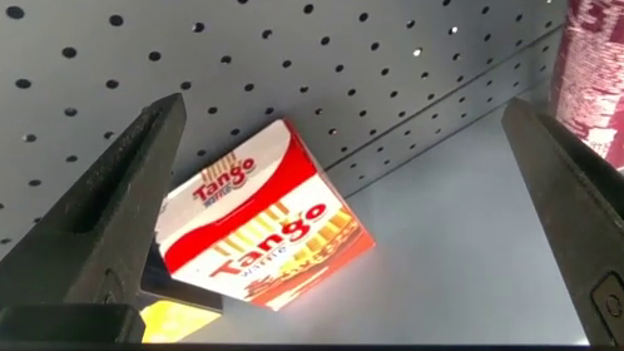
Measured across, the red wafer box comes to 3.9 inches.
